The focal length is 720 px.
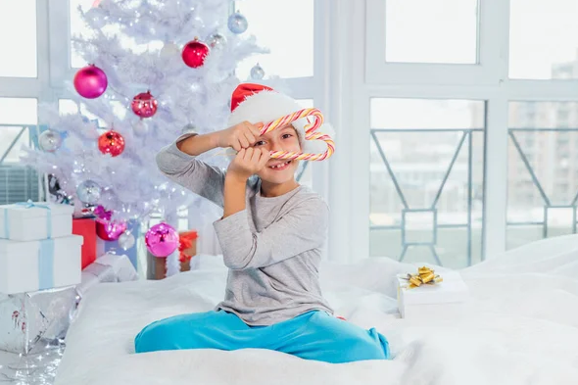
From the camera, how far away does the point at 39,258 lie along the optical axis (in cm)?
216

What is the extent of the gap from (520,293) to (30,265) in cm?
142

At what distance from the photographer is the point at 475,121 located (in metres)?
3.27

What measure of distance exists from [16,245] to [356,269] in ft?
3.47

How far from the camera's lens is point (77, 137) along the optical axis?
2624mm

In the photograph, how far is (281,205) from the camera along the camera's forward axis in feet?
5.48

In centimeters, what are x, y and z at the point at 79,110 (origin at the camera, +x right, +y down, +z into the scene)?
(-80, -31, 274)

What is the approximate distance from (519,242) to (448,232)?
35 centimetres

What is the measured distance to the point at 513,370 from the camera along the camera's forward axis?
1375 mm

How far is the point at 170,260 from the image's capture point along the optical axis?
2.81 meters

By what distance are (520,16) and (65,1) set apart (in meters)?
2.02

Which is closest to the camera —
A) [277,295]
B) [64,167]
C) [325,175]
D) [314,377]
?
[314,377]

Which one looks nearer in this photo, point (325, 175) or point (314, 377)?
point (314, 377)

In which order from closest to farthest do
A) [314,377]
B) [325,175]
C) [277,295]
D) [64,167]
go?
[314,377] < [277,295] < [64,167] < [325,175]

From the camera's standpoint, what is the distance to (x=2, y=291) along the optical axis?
2142 mm

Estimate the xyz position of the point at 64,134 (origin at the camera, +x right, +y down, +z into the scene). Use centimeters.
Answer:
(-84, -22, 271)

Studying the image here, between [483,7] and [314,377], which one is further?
[483,7]

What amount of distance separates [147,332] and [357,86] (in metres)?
1.85

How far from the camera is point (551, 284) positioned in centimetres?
202

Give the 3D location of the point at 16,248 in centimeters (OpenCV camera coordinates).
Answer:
(-80, 16, 212)

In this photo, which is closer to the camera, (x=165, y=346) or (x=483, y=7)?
(x=165, y=346)

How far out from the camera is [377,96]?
3.13 meters

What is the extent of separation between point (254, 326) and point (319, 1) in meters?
1.90
